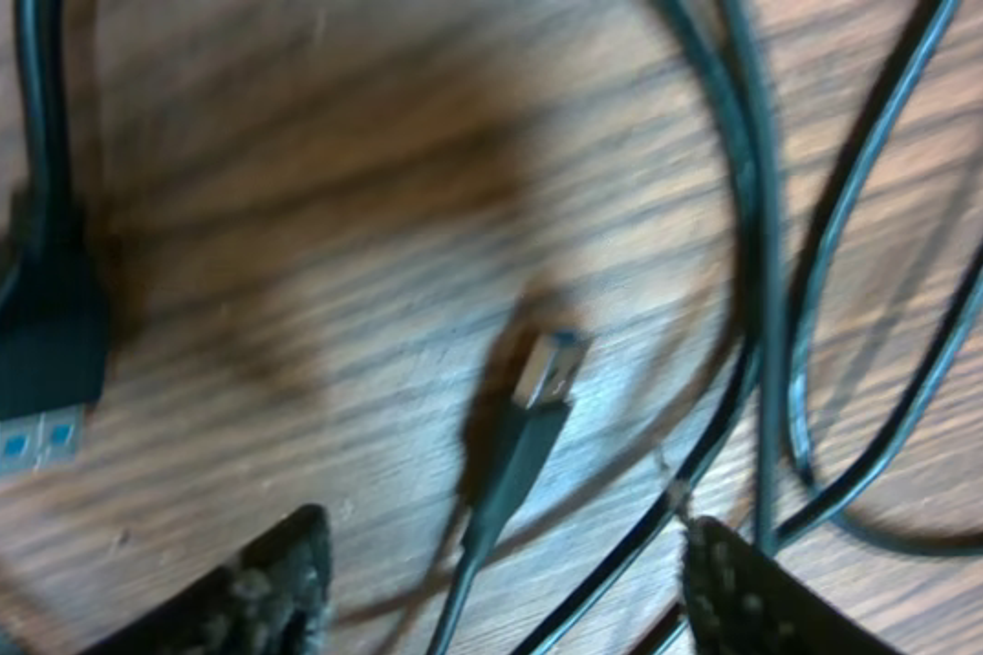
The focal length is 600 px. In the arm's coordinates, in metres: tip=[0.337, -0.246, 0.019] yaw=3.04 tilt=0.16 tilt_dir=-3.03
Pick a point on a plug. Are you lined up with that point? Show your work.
Plug: pixel (35, 321)
Going straight down, the gripper lands at: (497, 477)
Gap right in the image ≈ -0.066 m
Gap up in the image ≈ 0.035 m
Image right, in the arm's axes = (cos(yaw), sin(yaw)) = (cos(3.04), sin(3.04)) = (-0.995, 0.101)
Image up, in the arm's axes = (-sin(yaw), cos(yaw)) = (-0.101, -0.995)
Move = gap right × image right + gap up × image up = -0.066 × (-0.995, 0.101) + 0.035 × (-0.101, -0.995) = (0.062, -0.041) m
Goal = tip + move = (0.337, -0.246) + (0.062, -0.041) = (0.399, -0.287) m
Distance to move = √(0.062² + (-0.041)²) = 0.074 m
Lined up (within 0.02 m)? 0.074 ≥ 0.02, so no
